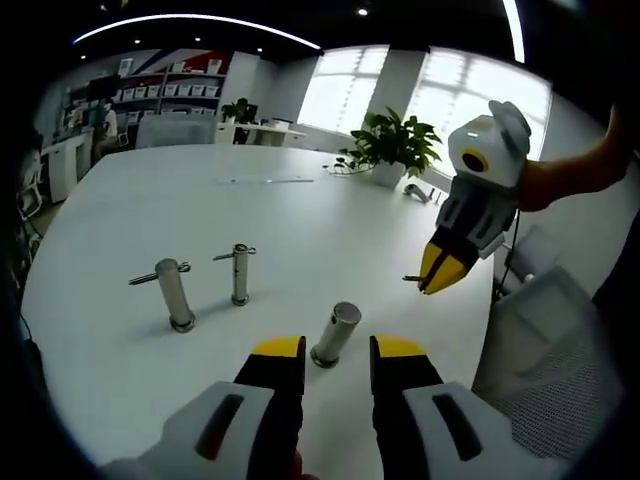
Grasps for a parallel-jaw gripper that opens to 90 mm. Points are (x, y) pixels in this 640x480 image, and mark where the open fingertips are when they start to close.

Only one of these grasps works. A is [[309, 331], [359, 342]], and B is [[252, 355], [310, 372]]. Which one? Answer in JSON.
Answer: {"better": "A", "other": "misses"}

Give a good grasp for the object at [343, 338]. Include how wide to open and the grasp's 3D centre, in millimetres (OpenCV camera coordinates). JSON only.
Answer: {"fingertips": [[300, 345], [364, 328]], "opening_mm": 57, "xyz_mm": [0, 70, 150]}

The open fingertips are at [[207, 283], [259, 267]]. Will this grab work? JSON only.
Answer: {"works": true}

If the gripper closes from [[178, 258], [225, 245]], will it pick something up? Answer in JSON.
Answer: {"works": false, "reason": "misses"}

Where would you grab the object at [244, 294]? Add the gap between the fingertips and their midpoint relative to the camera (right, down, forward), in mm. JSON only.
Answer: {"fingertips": [[230, 266], [248, 286]], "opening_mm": 31, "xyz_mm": [-86, 28, 174]}

